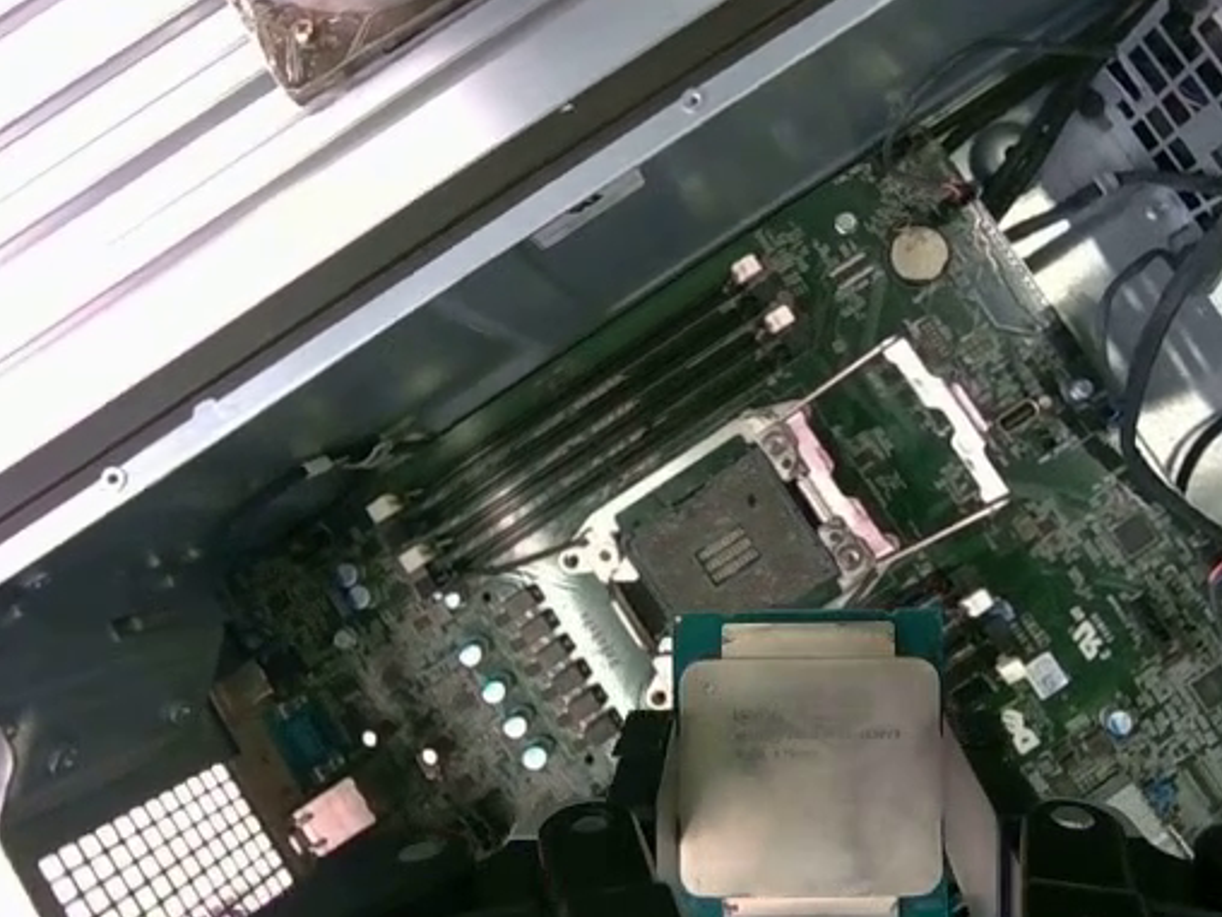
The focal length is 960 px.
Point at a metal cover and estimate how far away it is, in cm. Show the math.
Position in the image: (811, 759)
Edges: (810, 660), (810, 898)
Size in pixels = 898 - 660 = 238 px
Real size ~ 3.7 cm
Depth = focal length * real size / size in pixels = 960 * 3.7 / 238 = 14.9 cm
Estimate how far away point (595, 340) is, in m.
0.337
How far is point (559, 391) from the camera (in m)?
0.336
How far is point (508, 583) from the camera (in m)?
0.332
